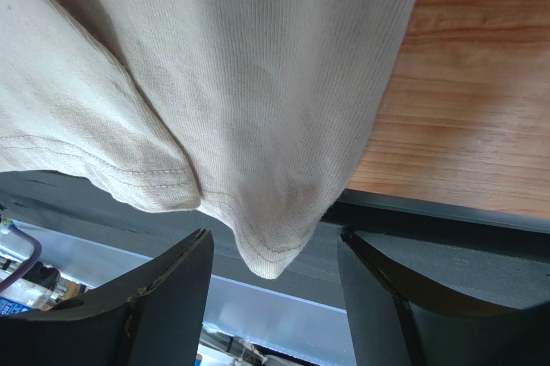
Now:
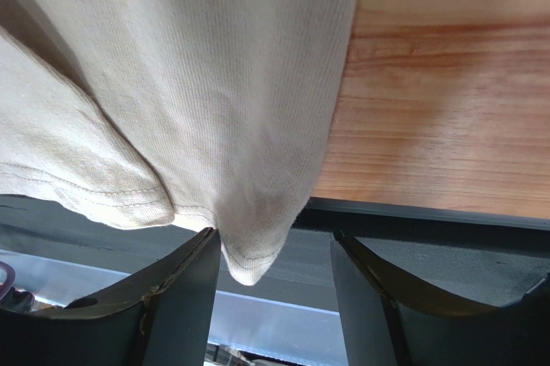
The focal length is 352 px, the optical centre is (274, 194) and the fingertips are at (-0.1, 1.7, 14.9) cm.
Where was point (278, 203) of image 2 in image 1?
[312, 192]
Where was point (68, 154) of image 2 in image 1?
[98, 128]
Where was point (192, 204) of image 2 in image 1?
[218, 191]
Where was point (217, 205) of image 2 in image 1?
[244, 193]
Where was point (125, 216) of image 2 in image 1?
[151, 198]
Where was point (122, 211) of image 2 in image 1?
[147, 192]
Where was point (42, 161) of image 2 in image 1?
[73, 135]
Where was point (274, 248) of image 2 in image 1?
[302, 240]
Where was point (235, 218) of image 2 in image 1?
[262, 208]
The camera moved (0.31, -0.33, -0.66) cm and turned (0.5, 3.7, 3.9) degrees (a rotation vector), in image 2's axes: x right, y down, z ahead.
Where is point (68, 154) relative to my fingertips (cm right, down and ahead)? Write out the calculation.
In image 1: (98, 128)
Lens distortion: small
With the camera's turn undone = (98, 128) rotated by (-0.5, -3.7, -3.9) degrees = (65, 142)
Parallax in y = 142 − 154 = -12 px
Pixels from centre = 142 − 194 = -52 px
Depth = (focal length × move down − pixels from centre × move ahead) ÷ parallax = (352 × (-0.33) − (-52) × (-0.66)) ÷ (-12) = (-116.16 − 34.32) ÷ (-12) = -150.48 ÷ (-12) = 12.5 cm
Right of the camera = (x − centre x) × depth ÷ focal length = (68 − 274) × 12.5 ÷ 352 = -7.3 cm
Down from the camera = (y − centre y) × depth ÷ focal length = (154 − 194) × 12.5 ÷ 352 = -1.4 cm
Offset = (right, down, depth) − fingertips = (-7.3, -1.4, 12.5) − (-0.1, 1.7, 14.9) = (-7.2, -3.1, -2.4) cm
Between the fingers? no
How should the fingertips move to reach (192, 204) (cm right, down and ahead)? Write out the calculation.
In image 1: (218, 191)
Lens distortion: small
With the camera's turn undone = (218, 191) rotated by (-0.5, -3.7, -3.9) degrees = (194, 199)
Parallax in y = 199 − 204 = -5 px, too small to triangulate
Depth by eye ≈ 14.0 cm
Right of the camera = (x − centre x) × depth ÷ focal length = (192 − 274) × 14.0 ÷ 352 = -3.3 cm
Down from the camera = (y − centre y) × depth ÷ focal length = (204 − 194) × 14.0 ÷ 352 = 0.4 cm
Offset = (right, down, depth) − fingertips = (-3.3, 0.4, 14.0) − (-0.1, 1.7, 14.9) = (-3.2, -1.3, -0.9) cm
Between the fingers? maybe
